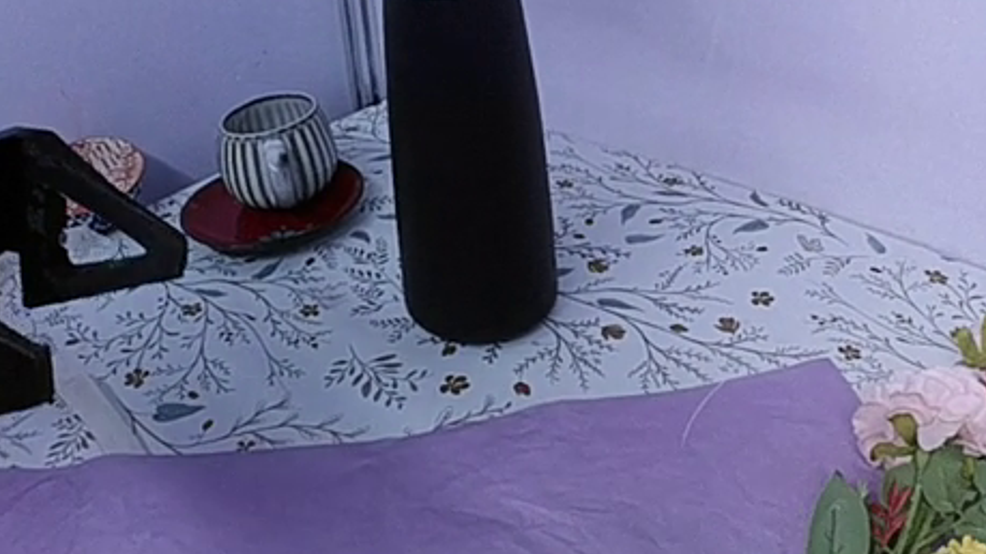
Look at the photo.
- Reading this photo left to right like a line of text, which comes first, the tall matte black tapered vase or the striped cup?
- The striped cup
- If the two objects switched spots, which would shift left in the camera's view, the tall matte black tapered vase or the striped cup?
- The tall matte black tapered vase
